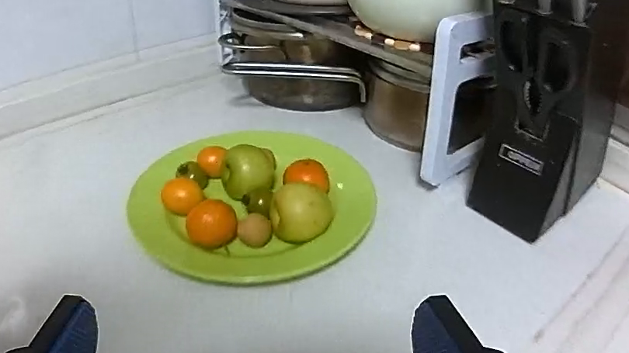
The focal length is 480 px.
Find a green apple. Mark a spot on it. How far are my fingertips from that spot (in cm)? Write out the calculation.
Where the fingertips would meet: pixel (259, 298), depth: about 12.9 cm
Green apple: pixel (301, 212), depth: about 36.7 cm
Forward = object depth - fingertip depth = 36.7 - 12.9 = 23.8 cm
Right of the fingertips: about 3.5 cm
Down from the fingertips: about -0.1 cm
Straight-line distance = sqrt(forward^2 + right^2 + down^2) = sqrt(23.8^2 + 3.5^2 + (-0.1)^2) = 24.1 cm
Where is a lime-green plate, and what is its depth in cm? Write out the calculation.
Pixel: (159, 230)
Edges: (127, 207), (375, 207)
Size in the image = 375 - 127 = 248 px
Actual size: about 21.8 cm
Distance = focal length * actual size / size in the image = 480 * 21.8 / 248 = 42.2 cm
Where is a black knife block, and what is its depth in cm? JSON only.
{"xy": [529, 177], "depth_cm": 35.9}
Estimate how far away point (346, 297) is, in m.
0.343
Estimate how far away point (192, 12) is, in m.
0.683
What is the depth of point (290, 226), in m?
0.369
